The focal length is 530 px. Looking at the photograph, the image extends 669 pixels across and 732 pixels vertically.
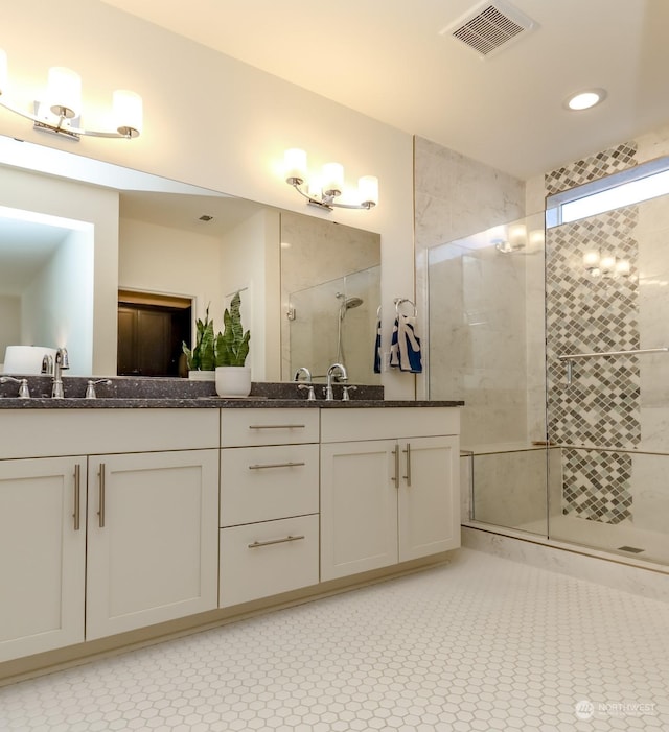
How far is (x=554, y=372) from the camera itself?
10.2 feet

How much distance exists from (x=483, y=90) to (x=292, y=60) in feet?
3.23

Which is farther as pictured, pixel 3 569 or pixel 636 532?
pixel 636 532

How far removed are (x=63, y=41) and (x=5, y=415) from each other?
1.49 metres

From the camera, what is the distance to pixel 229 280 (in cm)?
235

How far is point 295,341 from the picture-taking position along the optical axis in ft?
8.33

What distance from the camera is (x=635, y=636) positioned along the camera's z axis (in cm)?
177

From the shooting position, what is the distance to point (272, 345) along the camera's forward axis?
2.47 m

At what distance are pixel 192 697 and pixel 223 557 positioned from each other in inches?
16.4

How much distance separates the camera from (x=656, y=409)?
2.85 m

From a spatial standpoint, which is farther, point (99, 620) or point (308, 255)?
point (308, 255)

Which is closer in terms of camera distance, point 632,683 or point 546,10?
point 632,683

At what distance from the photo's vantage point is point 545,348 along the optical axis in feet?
10.2

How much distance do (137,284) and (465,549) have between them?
2.13 meters

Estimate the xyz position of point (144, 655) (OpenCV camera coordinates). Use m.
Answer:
(-0.60, 0.91, 1.66)

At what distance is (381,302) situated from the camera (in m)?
2.95

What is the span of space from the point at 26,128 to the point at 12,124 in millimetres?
45

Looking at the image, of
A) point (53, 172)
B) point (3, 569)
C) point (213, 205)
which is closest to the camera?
point (3, 569)

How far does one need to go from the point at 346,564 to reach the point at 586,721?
3.16ft

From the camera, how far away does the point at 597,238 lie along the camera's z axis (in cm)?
308

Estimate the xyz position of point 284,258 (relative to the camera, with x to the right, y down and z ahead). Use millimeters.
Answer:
(-241, -522, 2555)

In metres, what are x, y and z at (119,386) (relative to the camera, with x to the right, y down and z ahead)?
(-0.84, 0.08, 2.05)

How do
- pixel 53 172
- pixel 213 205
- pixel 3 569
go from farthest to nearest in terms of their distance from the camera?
pixel 213 205
pixel 53 172
pixel 3 569
